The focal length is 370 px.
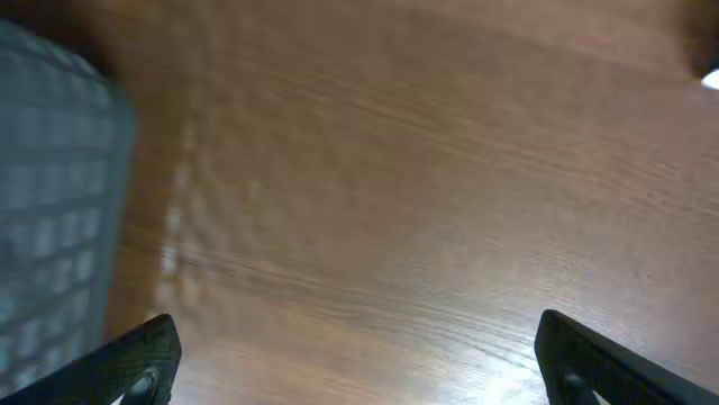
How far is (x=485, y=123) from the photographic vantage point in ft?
0.985

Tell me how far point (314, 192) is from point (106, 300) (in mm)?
227

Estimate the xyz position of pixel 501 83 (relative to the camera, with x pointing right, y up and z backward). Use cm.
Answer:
(11.5, 9.7, -29.5)

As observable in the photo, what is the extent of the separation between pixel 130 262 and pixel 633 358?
0.383m

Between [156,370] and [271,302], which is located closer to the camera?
[156,370]

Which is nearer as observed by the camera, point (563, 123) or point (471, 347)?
point (563, 123)

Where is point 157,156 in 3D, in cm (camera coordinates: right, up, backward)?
(-18.2, 4.2, -32.5)

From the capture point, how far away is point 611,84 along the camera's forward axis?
28.9 centimetres

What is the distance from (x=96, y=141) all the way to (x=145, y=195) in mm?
73

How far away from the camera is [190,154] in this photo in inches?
12.71

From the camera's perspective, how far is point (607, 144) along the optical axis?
0.295 m

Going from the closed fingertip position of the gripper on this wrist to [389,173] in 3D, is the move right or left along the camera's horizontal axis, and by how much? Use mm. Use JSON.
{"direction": "right", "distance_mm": 25}

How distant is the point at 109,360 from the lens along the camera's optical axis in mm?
70

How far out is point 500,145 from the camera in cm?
30.2

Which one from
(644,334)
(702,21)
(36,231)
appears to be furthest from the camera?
(644,334)

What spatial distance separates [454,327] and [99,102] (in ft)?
1.113

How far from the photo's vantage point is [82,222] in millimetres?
275

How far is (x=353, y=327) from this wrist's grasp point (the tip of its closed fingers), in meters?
0.251

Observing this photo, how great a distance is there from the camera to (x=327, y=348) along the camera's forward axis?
33.8 centimetres

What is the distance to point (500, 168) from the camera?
0.997 feet

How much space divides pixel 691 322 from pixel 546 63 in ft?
0.830

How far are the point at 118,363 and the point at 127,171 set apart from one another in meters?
0.307

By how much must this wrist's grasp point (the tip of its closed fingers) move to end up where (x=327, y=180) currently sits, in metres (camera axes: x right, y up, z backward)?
(-0.028, 0.053, -0.221)

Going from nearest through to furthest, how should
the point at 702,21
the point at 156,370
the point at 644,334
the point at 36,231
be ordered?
the point at 156,370, the point at 36,231, the point at 702,21, the point at 644,334

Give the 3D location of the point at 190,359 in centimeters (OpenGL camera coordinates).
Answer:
(-16.5, -15.1, -35.0)

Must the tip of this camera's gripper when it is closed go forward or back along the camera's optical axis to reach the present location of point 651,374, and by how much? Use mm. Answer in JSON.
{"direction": "back", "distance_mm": 33}
